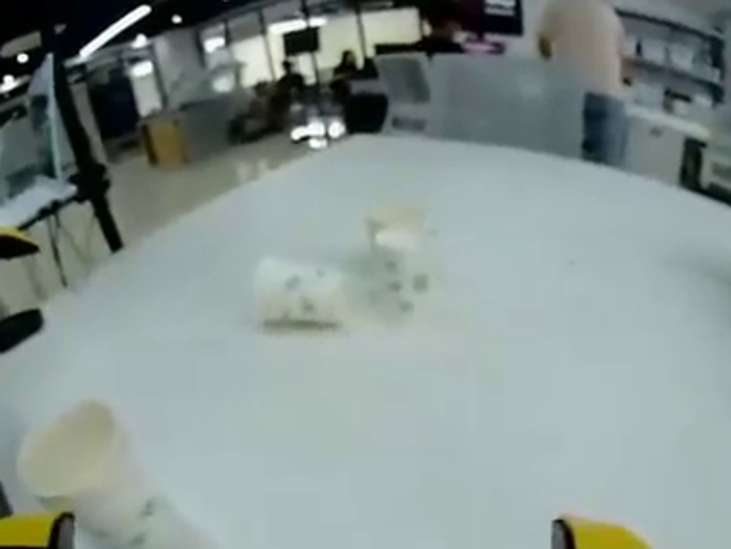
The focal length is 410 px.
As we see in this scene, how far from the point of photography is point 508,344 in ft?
1.208

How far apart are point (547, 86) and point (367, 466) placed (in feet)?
3.423

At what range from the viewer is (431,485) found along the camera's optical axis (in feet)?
0.811

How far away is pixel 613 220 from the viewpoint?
622 mm

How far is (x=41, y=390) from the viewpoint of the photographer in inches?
13.64

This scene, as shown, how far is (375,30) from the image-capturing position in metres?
4.876

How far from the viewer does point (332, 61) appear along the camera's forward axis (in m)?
5.170

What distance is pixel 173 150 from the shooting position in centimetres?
475.1

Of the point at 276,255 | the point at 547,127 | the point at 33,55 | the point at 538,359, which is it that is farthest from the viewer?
the point at 33,55

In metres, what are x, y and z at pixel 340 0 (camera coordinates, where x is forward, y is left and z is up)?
(4.757, 0.191, 3.793)

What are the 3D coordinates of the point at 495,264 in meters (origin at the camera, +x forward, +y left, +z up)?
(0.497, -0.162, 0.016)

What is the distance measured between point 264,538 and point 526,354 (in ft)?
0.887

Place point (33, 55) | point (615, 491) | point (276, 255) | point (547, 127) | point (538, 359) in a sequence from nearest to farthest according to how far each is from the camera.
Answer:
point (615, 491), point (538, 359), point (276, 255), point (547, 127), point (33, 55)

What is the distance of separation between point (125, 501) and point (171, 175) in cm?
504.6

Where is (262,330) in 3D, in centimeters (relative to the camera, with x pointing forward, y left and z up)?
(41.4, 10.6, -5.7)

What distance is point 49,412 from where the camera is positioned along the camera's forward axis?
317mm

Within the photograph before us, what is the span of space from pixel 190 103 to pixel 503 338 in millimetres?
5445

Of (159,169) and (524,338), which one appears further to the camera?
(159,169)

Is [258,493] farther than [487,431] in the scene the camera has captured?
No

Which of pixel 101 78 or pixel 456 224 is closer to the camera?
pixel 456 224

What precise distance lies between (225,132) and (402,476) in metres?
5.582

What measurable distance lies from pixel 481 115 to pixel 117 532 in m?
1.179

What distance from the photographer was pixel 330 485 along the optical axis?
252 mm
